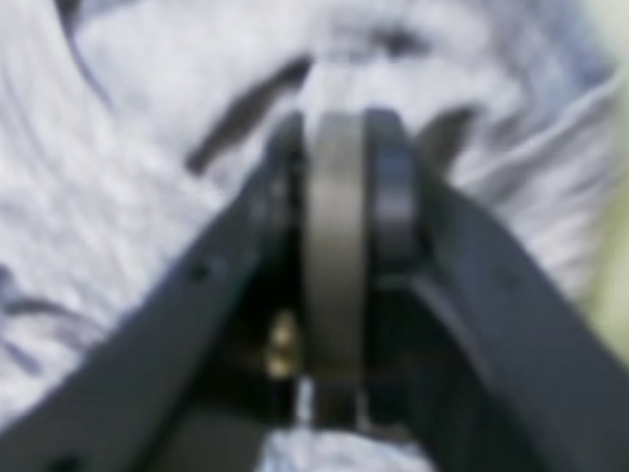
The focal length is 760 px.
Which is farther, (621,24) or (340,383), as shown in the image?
(621,24)

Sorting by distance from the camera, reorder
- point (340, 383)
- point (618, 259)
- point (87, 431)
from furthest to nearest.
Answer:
point (618, 259) → point (340, 383) → point (87, 431)

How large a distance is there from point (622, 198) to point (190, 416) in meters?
0.16

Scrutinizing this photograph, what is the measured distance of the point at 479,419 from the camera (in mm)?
73

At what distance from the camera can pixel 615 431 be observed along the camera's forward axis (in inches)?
2.40

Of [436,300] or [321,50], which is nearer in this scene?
[436,300]

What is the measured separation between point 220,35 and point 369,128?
157 millimetres

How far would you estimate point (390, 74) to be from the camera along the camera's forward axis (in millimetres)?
226

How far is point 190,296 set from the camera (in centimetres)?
8.3

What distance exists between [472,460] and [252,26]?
19.6 centimetres

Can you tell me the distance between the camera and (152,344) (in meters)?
0.07

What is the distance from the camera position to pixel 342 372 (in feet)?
0.32

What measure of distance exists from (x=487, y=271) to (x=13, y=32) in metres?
0.23

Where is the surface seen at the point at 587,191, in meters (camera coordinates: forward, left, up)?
(0.197, -0.073, 0.012)

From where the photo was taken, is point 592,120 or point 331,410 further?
point 592,120

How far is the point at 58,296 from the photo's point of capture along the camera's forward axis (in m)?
0.20

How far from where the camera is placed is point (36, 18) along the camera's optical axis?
25.9cm

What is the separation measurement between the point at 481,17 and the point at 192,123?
3.73 inches

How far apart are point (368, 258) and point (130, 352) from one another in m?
0.03

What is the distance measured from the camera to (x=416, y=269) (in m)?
0.09

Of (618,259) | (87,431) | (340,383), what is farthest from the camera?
(618,259)

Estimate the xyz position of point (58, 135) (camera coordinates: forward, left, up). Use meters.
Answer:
(0.237, 0.079, 0.031)

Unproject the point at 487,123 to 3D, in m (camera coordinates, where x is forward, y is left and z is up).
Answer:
(0.210, -0.049, 0.032)
